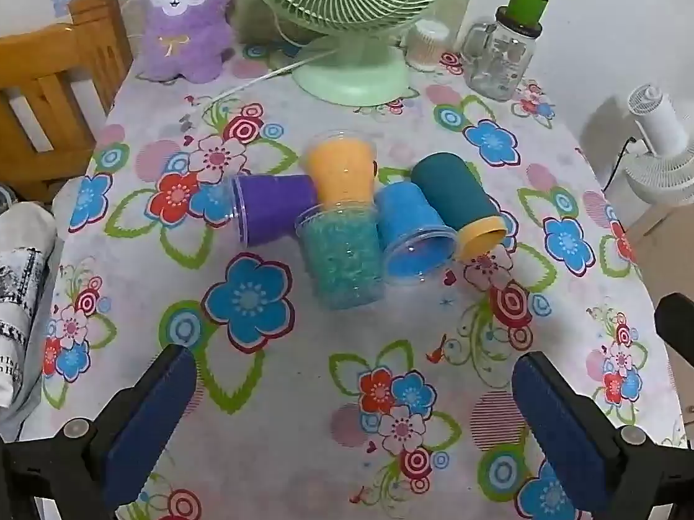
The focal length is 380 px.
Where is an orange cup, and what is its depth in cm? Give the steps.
Position in the image: (339, 160)
Edge pixels: (305, 171), (374, 165)
Span in pixels = √((374 - 305)² + (171 - 165)²) = 69 px
Real span ≈ 6.8 cm
Depth = focal length · real span / span in pixels = 380 · 6.8 / 69 = 37.4 cm
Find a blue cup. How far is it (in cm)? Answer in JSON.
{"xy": [404, 238], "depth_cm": 31.5}
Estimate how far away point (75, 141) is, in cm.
59.5
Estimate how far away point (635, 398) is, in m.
0.322
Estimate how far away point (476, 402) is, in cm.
31.3
